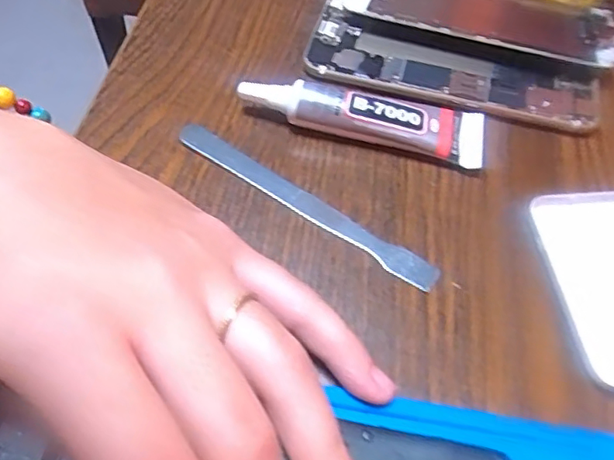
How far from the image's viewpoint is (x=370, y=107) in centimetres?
22.9

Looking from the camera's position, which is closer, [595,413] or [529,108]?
[595,413]

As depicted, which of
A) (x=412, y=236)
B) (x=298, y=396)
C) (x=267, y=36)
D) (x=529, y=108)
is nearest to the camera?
(x=298, y=396)

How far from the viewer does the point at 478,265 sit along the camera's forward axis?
20.8 cm

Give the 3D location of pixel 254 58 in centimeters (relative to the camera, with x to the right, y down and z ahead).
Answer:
(-2.5, -8.3, 26.5)

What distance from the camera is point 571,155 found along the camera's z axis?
24.2 cm

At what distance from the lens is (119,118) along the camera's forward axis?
0.792 ft

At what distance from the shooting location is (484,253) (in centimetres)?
21.0

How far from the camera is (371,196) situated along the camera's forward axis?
0.731 ft

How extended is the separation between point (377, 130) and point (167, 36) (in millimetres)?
120

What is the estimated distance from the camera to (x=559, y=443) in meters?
0.171

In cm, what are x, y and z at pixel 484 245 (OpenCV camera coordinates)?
(6.8, 0.6, 21.2)

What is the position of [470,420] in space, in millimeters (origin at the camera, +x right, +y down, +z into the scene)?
(51, 59, 175)

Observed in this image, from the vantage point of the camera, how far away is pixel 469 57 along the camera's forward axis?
0.269 m

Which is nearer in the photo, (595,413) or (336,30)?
(595,413)

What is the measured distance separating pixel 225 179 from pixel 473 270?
10.3cm

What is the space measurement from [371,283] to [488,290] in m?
0.043

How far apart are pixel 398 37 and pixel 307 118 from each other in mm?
81

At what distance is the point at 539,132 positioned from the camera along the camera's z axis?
24.5 centimetres

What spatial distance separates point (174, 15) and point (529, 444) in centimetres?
24.8

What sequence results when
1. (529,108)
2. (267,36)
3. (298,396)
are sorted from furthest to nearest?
(267,36) > (529,108) > (298,396)

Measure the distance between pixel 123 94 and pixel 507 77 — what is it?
7.07 inches

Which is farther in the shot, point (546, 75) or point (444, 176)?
point (546, 75)
